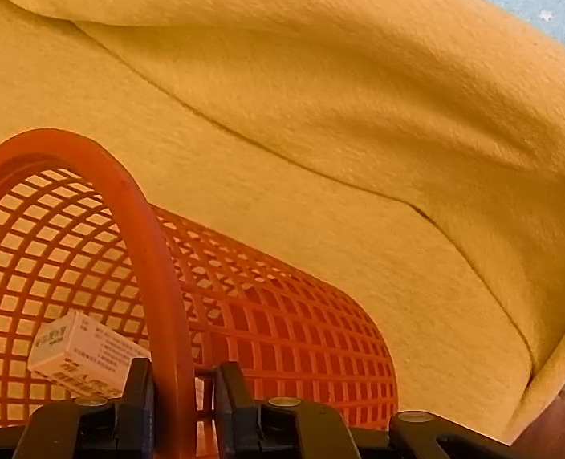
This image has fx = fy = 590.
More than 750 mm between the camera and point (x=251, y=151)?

Nope

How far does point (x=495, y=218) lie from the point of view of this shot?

Roughly 368 mm from the viewpoint.

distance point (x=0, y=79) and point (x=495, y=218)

Looks like 366 mm.

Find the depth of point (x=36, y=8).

I'd estimate 430 mm.

